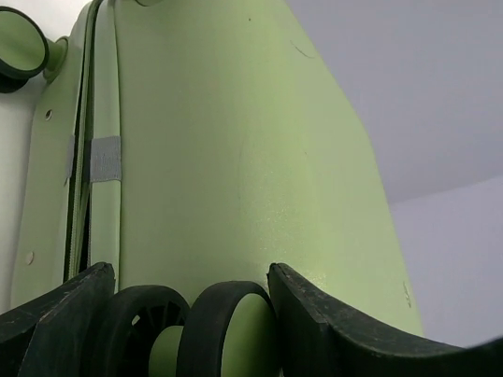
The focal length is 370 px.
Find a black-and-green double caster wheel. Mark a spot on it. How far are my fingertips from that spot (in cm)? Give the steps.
Where the fingertips would meet: pixel (192, 268), depth ≈ 14.9 cm
Black-and-green double caster wheel: pixel (167, 367), depth ≈ 11.1 cm
Forward = object depth − fingertip depth = 11.1 − 14.9 = -3.8 cm
Right of the fingertips ≈ -0.6 cm
Down from the fingertips ≈ 2.6 cm
Distance = √(forward² + right² + down²) = √((-3.8)² + (-0.6)² + 2.6²) = 4.6 cm
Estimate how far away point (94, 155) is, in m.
0.220
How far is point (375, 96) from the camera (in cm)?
68.5
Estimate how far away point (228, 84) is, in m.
0.210
